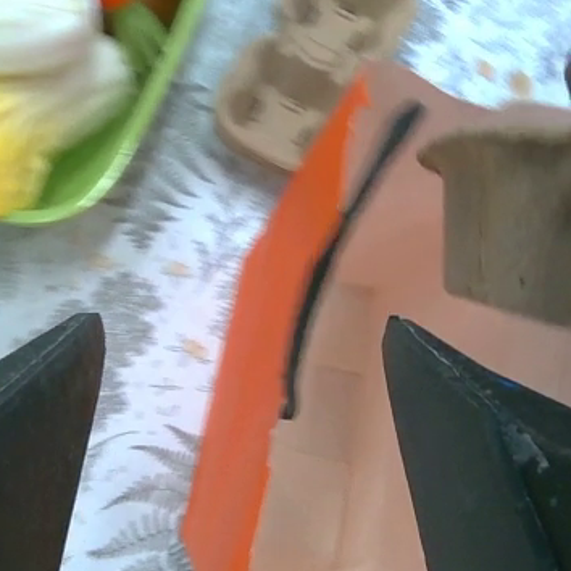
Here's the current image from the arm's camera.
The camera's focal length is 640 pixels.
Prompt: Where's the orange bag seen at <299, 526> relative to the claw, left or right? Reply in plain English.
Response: With the gripper as reference, the orange bag sits to the right.

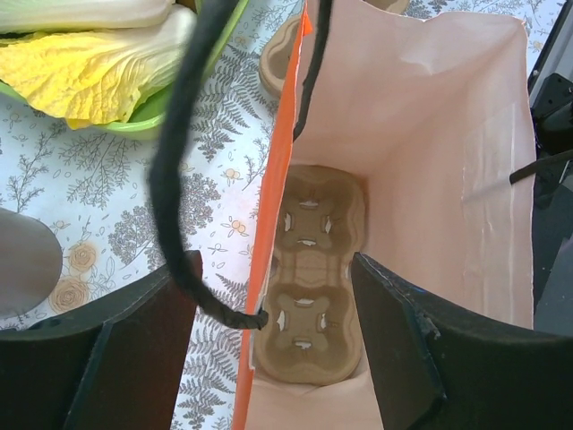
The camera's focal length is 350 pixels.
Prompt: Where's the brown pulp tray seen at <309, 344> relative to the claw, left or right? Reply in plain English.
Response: With the gripper as reference, the brown pulp tray seen at <309, 344> sits to the right.

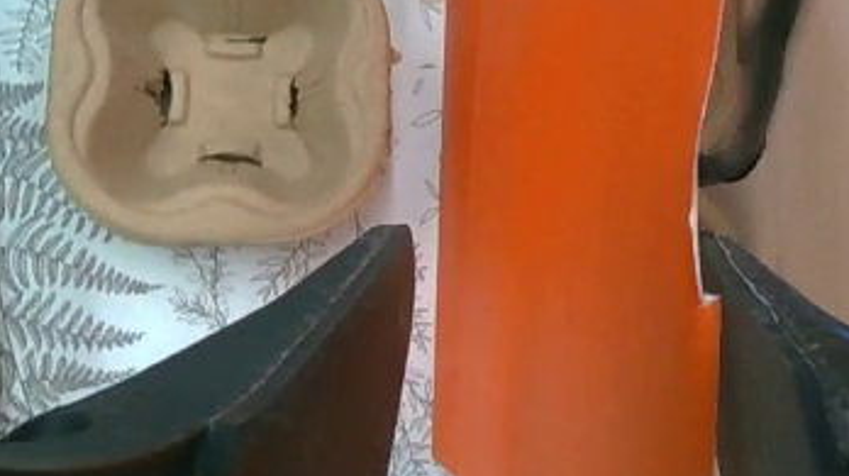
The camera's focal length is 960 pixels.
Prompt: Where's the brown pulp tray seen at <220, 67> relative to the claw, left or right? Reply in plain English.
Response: With the gripper as reference, the brown pulp tray seen at <220, 67> sits to the left.

